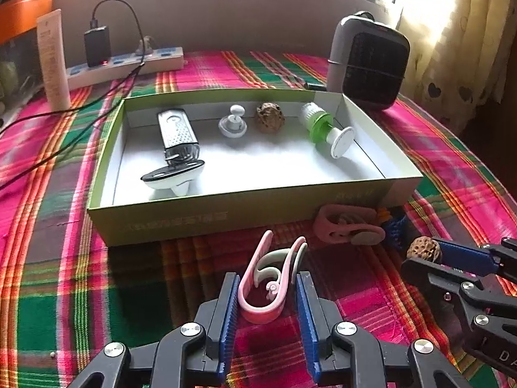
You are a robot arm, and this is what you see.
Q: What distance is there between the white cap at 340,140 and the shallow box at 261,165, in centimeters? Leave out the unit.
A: 7.4
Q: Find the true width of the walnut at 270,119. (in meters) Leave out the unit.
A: 0.026
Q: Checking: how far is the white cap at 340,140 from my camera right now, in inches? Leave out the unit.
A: 8.5
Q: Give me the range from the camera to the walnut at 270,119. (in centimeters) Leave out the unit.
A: 22.8
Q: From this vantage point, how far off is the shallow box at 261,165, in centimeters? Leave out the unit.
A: 21.1
